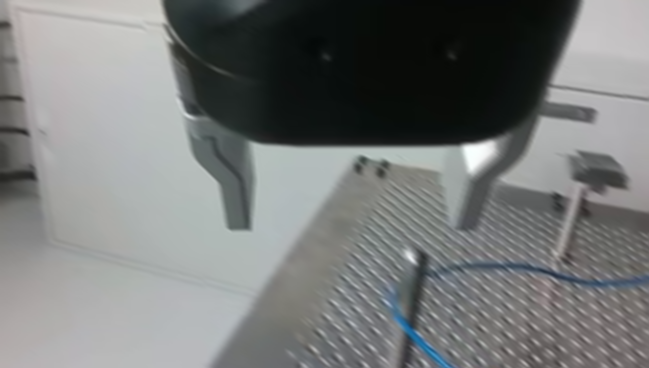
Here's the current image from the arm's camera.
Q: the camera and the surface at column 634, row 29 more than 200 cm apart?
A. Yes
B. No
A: B
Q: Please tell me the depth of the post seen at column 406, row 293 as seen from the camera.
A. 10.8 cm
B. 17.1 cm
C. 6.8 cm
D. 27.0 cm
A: D
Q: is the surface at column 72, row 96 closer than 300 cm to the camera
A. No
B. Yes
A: B
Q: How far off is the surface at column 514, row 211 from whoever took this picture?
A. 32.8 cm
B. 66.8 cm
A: B
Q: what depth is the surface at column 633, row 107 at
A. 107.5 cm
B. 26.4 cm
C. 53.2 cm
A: A
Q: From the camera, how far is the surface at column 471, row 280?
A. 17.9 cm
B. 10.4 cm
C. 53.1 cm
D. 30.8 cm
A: C
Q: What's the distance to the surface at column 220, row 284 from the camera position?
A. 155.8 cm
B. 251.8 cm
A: A
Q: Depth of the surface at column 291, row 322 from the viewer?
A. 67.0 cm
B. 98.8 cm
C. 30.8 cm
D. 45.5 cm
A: D
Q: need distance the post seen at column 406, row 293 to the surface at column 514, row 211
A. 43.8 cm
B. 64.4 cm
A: A
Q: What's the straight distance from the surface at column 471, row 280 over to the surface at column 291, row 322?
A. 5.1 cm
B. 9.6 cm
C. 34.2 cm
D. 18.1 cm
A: D
